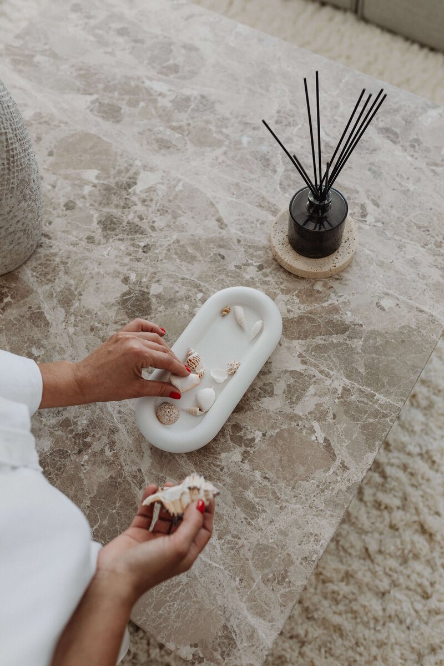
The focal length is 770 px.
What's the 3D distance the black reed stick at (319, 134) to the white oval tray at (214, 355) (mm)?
273
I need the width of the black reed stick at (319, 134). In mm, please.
3
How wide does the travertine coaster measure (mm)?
101
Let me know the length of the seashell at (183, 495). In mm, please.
70
